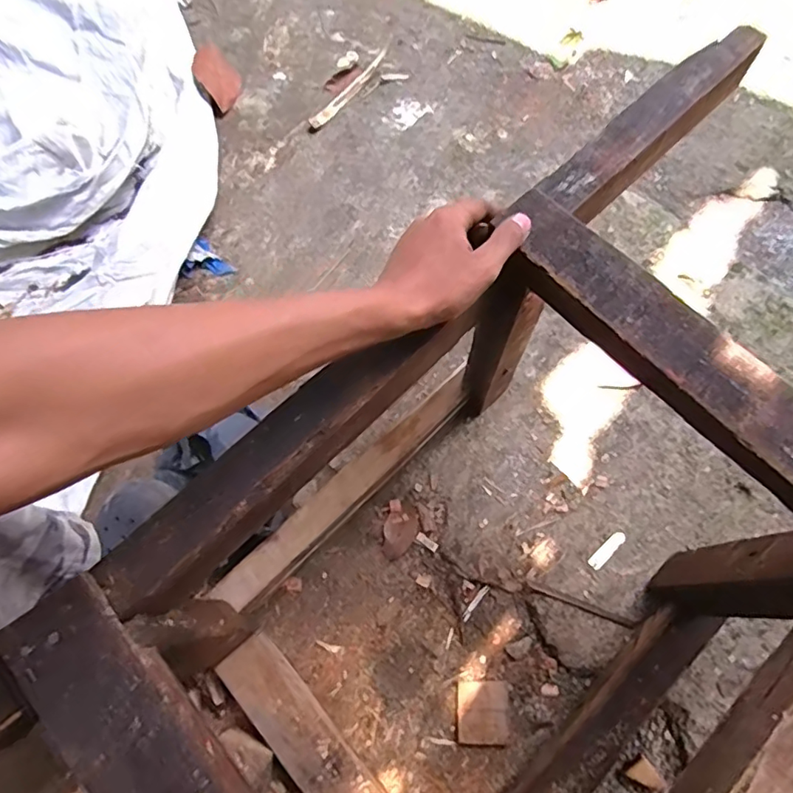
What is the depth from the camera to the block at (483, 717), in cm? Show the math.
Opposite edges: (482, 680), (482, 746)
True size across the line of sight: about 7.7 cm
Size in pixels = 746 - 680 = 66 px
Focal length: about 540 px
Depth = focal length * true size / size in pixels = 540 * 7.7 / 66 = 63.0 cm
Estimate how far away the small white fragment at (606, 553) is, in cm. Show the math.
Opposite edges: (624, 533), (590, 567)
True size across the line of sight: about 6.0 cm
Size in pixels = sqrt((624 - 590)^2 + (567 - 533)^2) = 48 px
Depth = focal length * true size / size in pixels = 540 * 6.0 / 48 = 67.5 cm
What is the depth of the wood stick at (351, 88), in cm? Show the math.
Opposite edges: (309, 128), (386, 54)
True size across the line of sight: about 18.5 cm
Size in pixels = sqrt((386 - 309)^2 + (128 - 54)^2) = 107 px
Depth = focal length * true size / size in pixels = 540 * 18.5 / 107 = 93.4 cm
